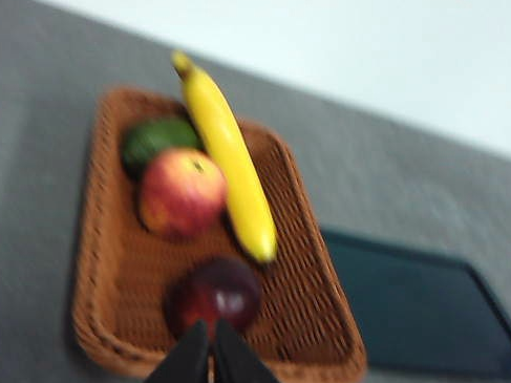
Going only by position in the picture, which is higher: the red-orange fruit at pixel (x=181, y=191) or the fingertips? The red-orange fruit at pixel (x=181, y=191).
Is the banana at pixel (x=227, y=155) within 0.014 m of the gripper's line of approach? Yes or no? No.
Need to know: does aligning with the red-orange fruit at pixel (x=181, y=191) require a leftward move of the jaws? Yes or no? Yes.
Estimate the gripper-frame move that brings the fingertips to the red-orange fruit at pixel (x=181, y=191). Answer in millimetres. Left by 24 mm / down by 35 mm / forward by 236 mm.
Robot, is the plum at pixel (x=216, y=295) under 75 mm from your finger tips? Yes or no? No.
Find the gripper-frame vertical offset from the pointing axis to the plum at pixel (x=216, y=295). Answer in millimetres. Down by 84 mm.
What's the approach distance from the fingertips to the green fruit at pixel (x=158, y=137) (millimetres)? ~299 mm.
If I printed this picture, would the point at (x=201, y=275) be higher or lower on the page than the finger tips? Higher.
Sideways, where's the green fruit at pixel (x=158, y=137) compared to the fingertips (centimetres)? Left by 4.6 cm.
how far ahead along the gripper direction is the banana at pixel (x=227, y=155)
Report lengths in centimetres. ~31.0 cm.
